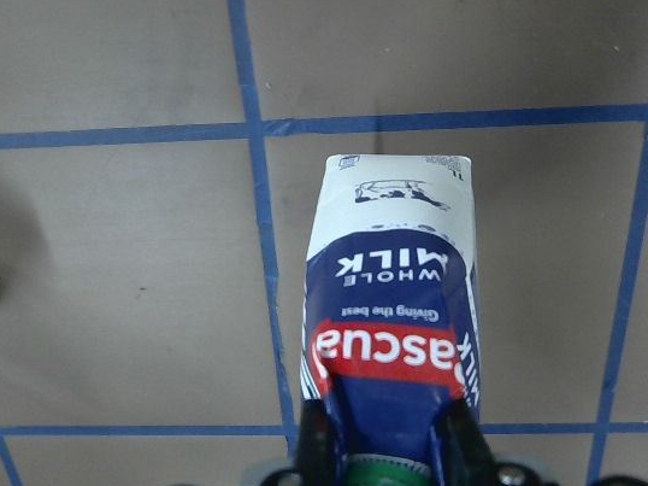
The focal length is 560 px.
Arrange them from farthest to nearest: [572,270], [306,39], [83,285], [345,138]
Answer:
[83,285] → [572,270] → [345,138] → [306,39]

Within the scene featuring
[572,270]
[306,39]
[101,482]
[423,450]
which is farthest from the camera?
[101,482]

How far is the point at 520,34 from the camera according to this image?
30.7 centimetres

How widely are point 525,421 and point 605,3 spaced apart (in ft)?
0.97

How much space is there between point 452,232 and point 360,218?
1.30 inches

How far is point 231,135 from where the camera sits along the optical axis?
0.35 meters

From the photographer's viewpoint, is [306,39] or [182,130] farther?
[182,130]

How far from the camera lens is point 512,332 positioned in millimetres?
391

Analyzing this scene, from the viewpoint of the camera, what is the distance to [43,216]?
0.38 metres

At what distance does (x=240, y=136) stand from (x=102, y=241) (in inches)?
4.91

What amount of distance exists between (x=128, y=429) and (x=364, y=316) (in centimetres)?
37.1

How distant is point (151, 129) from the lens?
0.35 metres

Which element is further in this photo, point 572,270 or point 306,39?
point 572,270

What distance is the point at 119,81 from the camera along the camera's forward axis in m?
0.34

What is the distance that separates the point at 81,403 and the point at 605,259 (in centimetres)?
40.3

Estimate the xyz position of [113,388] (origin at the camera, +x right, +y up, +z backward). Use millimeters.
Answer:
(-163, -113, -442)

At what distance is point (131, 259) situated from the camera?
39.1 centimetres

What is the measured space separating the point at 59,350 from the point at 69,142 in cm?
16.6

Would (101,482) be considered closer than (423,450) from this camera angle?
No

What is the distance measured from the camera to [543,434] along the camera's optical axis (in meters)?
0.43

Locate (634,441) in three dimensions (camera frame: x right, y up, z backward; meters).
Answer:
(0.238, -0.153, -0.425)

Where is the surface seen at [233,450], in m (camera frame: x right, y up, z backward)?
(-0.074, -0.168, -0.461)

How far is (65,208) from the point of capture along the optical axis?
14.87 inches
